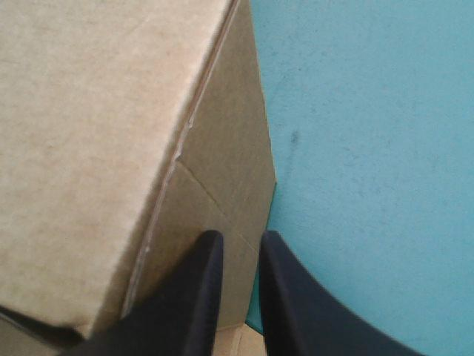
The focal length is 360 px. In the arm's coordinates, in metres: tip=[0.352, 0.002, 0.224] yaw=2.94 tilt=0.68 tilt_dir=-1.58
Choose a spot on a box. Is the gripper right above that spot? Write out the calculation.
Box: pixel (135, 142)
Spot straight below the gripper: (267, 267)
Offset right in the image ≈ -0.019 m
Offset up in the image ≈ 0.023 m
Image right, in the arm's axes = (cos(yaw), sin(yaw)) = (cos(2.94), sin(2.94)) = (-0.980, 0.200)
Image up, in the arm's axes = (-sin(yaw), cos(yaw)) = (-0.200, -0.980)
Move = offset right * image right + offset up * image up = -0.019 * (-0.980, 0.200) + 0.023 * (-0.200, -0.980) = (0.014, -0.026) m
New position = tip + move = (0.352, 0.002) + (0.014, -0.026) = (0.366, -0.024) m
Length of the move = sqrt(0.014^2 + (-0.026)^2) = 0.030 m
Lined up (within 0.02 m)? 0.030 >= 0.02, so no
